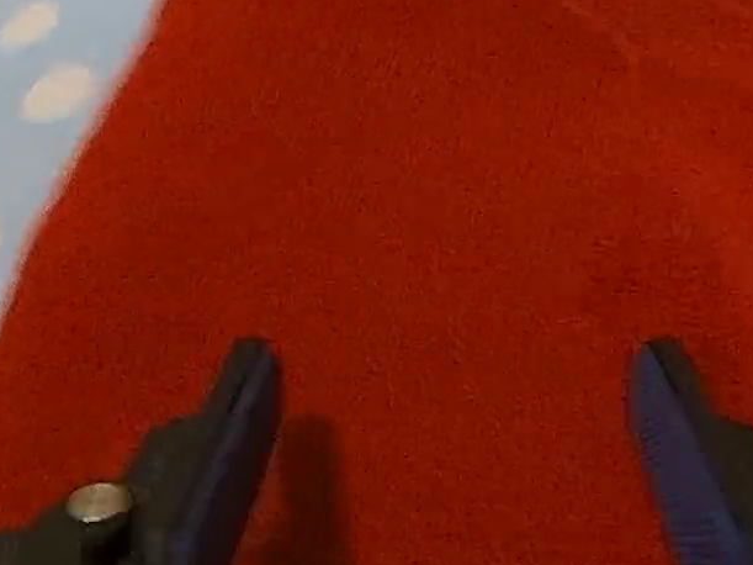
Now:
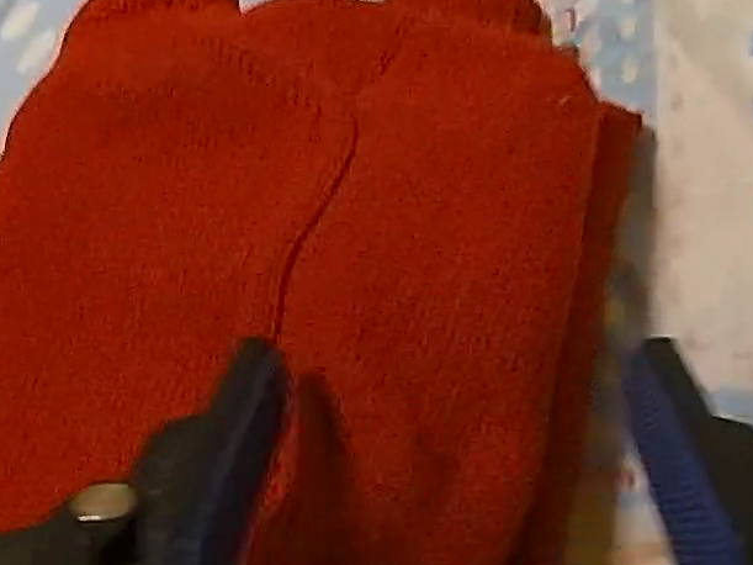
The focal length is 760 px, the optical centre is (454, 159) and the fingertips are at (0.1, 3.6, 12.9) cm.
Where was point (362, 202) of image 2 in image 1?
[676, 155]
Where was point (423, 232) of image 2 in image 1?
[749, 196]
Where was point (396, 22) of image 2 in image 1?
[681, 1]
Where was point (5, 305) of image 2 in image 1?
[188, 184]
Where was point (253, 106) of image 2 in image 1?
[531, 37]
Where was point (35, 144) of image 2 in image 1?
[226, 14]
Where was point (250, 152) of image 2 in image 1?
[533, 80]
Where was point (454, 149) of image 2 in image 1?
out of view
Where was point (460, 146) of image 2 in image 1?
out of view
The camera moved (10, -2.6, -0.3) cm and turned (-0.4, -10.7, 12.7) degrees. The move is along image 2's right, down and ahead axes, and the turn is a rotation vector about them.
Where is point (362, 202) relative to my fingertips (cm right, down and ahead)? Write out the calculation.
In image 1: (676, 155)
Lens distortion: small
With the camera's turn undone = (676, 155) rotated by (0.4, 10.7, -12.7) degrees = (832, 80)
Disparity in x = 832 - 362 = 470 px
Pixels from centre = 832 - 454 = 378 px
Depth = (focal length * move right - pixels from centre * move ahead) / disparity = (760 * 10 - 378 * (-0.3)) / 470 = (7600 - (-113.4)) / 470 = 7713.4 / 470 = 16.4 cm
Right of the camera = (x - centre x) * depth / focal length = (362 - 454) * 16.4 / 760 = -2.0 cm
Down from the camera = (y - centre y) * depth / focal length = (202 - 159) * 16.4 / 760 = 0.9 cm
Offset = (right, down, depth) - fingertips = (-2.0, 0.9, 16.4) - (0.1, 3.6, 12.9) = (-2.1, -2.7, 3.5) cm
Between the fingers? no
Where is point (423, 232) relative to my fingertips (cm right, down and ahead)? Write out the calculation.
In image 1: (749, 196)
Lens distortion: large, but it has little effect on this depth
With the camera's turn undone = (749, 196) rotated by (0.4, 10.7, -12.7) degrees = (927, 105)
Disparity in x = 927 - 423 = 504 px
Pixels from centre = 927 - 454 = 473 px
Depth = (focal length * move right - pixels from centre * move ahead) / disparity = (760 * 10 - 473 * (-0.3)) / 504 = (7600 - (-141.9)) / 504 = 7741.9 / 504 = 15.4 cm
Right of the camera = (x - centre x) * depth / focal length = (423 - 454) * 15.4 / 760 = -0.6 cm
Down from the camera = (y - centre y) * depth / focal length = (232 - 159) * 15.4 / 760 = 1.5 cm
Offset = (right, down, depth) - fingertips = (-0.6, 1.5, 15.4) - (0.1, 3.6, 12.9) = (-0.7, -2.1, 2.5) cm
Between the fingers? no
